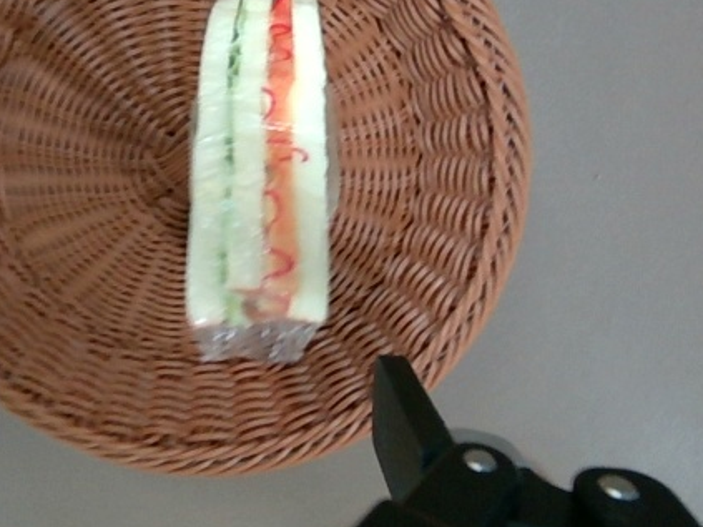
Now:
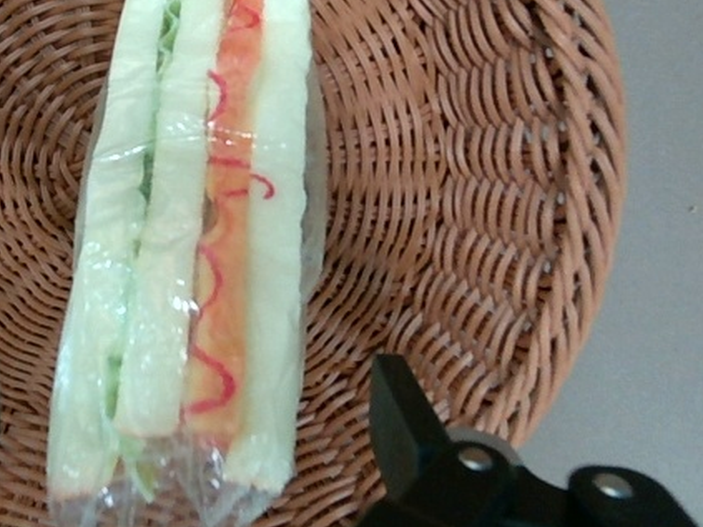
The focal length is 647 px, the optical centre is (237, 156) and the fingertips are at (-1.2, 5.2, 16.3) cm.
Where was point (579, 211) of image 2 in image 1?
[502, 174]
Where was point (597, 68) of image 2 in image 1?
[507, 78]
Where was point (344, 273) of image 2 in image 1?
[352, 229]
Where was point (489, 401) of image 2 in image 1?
[453, 307]
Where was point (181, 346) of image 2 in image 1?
[259, 244]
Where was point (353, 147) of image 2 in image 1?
[354, 138]
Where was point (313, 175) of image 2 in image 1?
[330, 149]
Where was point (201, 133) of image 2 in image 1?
[261, 124]
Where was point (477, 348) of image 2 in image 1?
[445, 273]
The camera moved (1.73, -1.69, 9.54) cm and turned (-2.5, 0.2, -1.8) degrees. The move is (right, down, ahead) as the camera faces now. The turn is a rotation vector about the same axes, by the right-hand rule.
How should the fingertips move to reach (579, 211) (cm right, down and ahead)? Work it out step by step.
In image 1: (502, 174)
Lens distortion: small
Without the rotation = (502, 174) rotated by (2.5, -0.2, 1.8) degrees = (499, 154)
Disparity in x = 499 - 579 = -80 px
Pixels from centre = 499 - 237 = 262 px
Depth = (focal length * move right - pixels from centre * move ahead) / disparity = (647 * 1.73 - 262 * 9.54) / (-80) = (1119.31 - 2499.48) / (-80) = -1380.17 / (-80) = 17.3 cm
Right of the camera = (x - centre x) * depth / focal length = (579 - 237) * 17.3 / 647 = 9.1 cm
Down from the camera = (y - centre y) * depth / focal length = (211 - 156) * 17.3 / 647 = 1.5 cm
Offset = (right, down, depth) - fingertips = (9.1, 1.5, 17.3) - (-1.2, 5.2, 16.3) = (10.3, -3.7, 1.0) cm
Between the fingers? no
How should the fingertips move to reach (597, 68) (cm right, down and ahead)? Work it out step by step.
In image 1: (507, 78)
Lens distortion: small
Without the rotation = (507, 78) rotated by (2.5, -0.2, 1.8) degrees = (509, 58)
Disparity in x = 509 - 597 = -88 px
Pixels from centre = 509 - 237 = 272 px
Depth = (focal length * move right - pixels from centre * move ahead) / disparity = (647 * 1.73 - 272 * 9.54) / (-88) = (1119.31 - 2594.88) / (-88) = -1475.57 / (-88) = 16.8 cm
Right of the camera = (x - centre x) * depth / focal length = (597 - 237) * 16.8 / 647 = 9.3 cm
Down from the camera = (y - centre y) * depth / focal length = (68 - 156) * 16.8 / 647 = -2.3 cm
Offset = (right, down, depth) - fingertips = (9.3, -2.3, 16.8) - (-1.2, 5.2, 16.3) = (10.5, -7.5, 0.5) cm
Between the fingers? no
